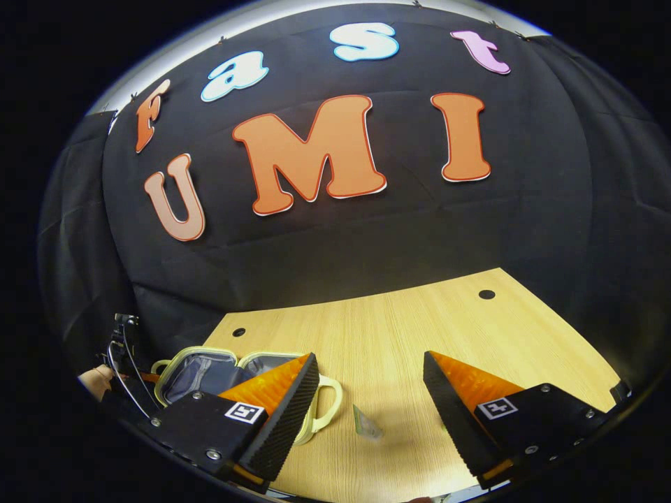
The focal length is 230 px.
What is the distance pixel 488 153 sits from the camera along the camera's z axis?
45.7 centimetres

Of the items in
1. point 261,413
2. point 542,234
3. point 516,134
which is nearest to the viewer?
point 261,413

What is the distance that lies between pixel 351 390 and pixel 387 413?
0.314 feet

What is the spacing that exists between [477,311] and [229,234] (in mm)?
750

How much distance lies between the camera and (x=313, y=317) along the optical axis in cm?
67.2

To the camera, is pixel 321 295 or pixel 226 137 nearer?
pixel 226 137

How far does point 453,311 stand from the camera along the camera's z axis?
52.9 centimetres

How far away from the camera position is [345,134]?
18.47 inches

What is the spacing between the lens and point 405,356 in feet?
1.419

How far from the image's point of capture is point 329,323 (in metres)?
0.622

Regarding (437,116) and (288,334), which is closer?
(437,116)

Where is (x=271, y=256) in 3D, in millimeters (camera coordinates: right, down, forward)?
(-193, 14, 656)

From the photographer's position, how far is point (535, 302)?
0.437 m

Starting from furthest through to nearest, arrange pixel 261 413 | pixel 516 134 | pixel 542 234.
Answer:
pixel 542 234, pixel 516 134, pixel 261 413

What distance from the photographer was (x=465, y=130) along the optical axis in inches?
17.10

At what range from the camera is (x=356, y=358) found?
468mm

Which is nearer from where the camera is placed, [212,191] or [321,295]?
[212,191]

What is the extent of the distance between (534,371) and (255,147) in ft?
2.848

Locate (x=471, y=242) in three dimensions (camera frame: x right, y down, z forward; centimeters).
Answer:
(41.6, -3.6, 60.1)

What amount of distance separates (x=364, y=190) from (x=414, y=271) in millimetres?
325

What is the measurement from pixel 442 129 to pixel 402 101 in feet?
0.421

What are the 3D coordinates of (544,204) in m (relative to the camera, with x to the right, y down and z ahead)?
(0.700, -0.196, 0.498)

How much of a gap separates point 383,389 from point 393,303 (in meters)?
0.327
